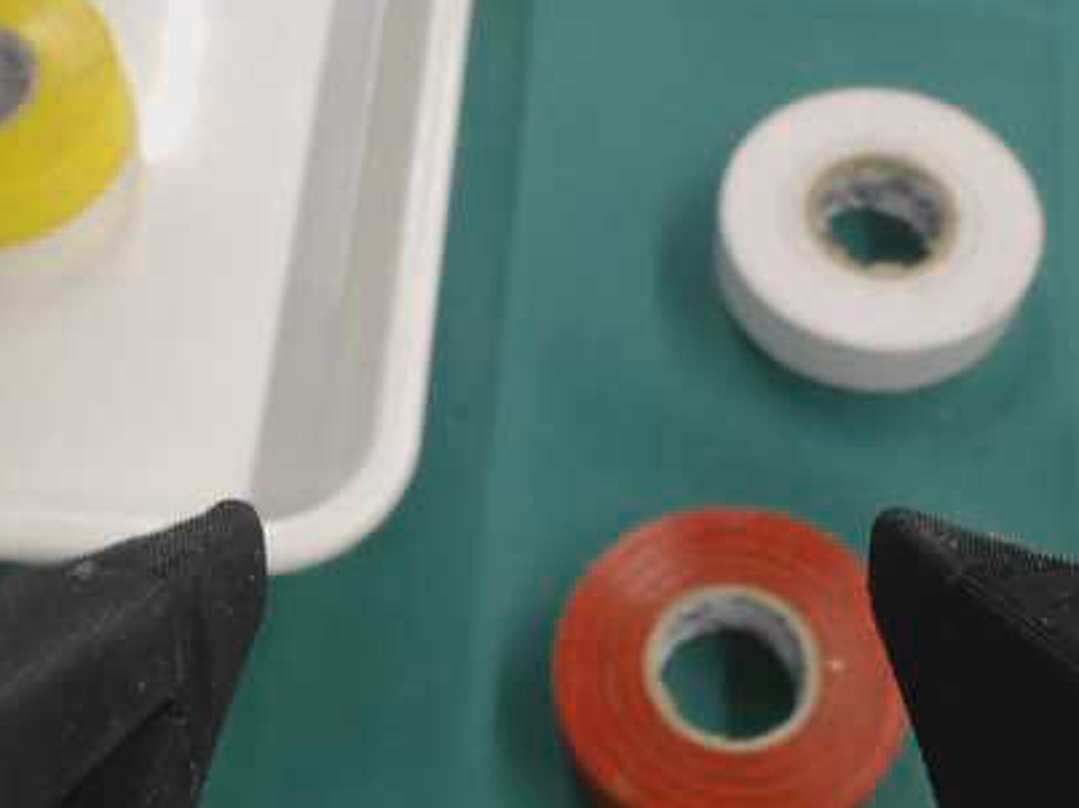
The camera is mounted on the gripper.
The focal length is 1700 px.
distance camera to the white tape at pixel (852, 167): 41.7 centimetres
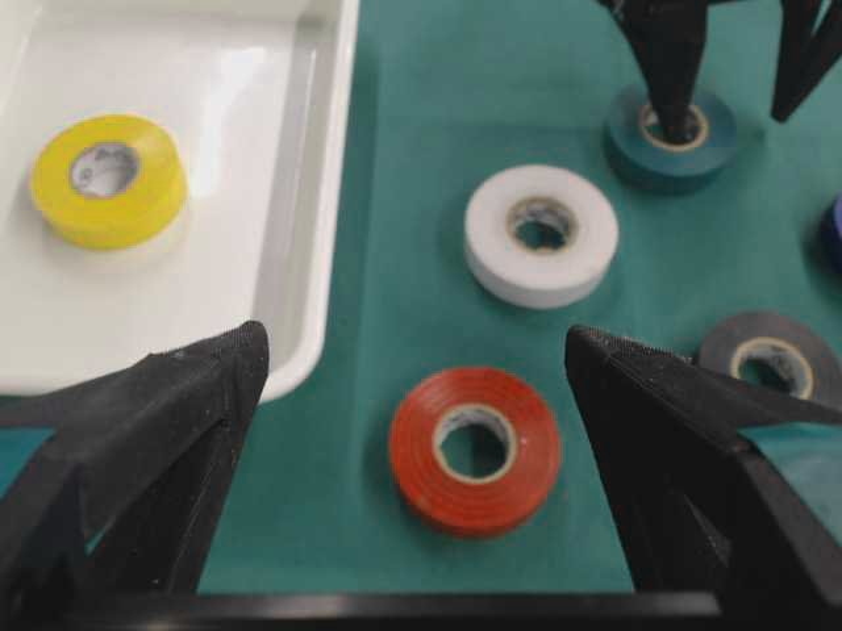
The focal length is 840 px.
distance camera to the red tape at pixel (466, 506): 34.7 centimetres
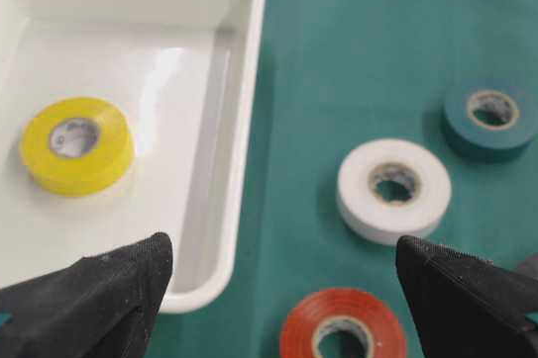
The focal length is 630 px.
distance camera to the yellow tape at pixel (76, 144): 45.3 centimetres
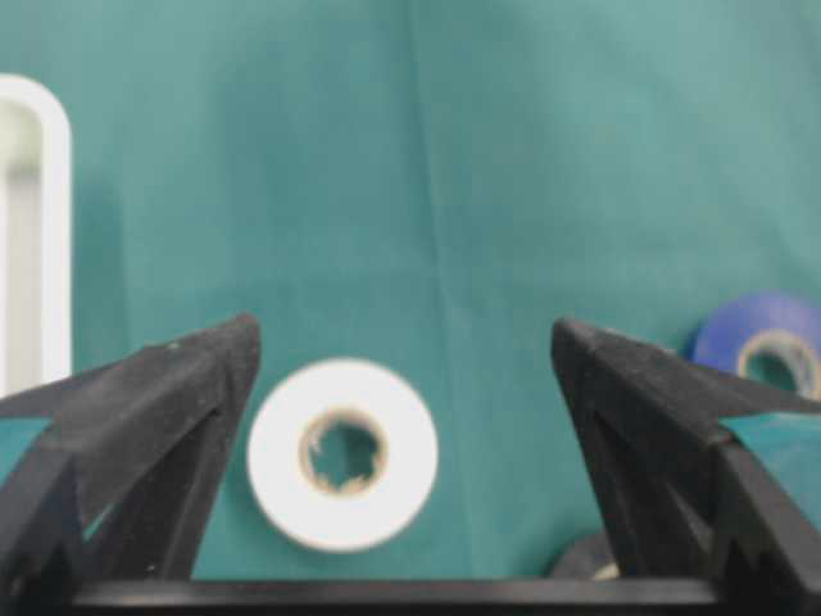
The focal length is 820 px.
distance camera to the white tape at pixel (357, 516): 32.6 centimetres
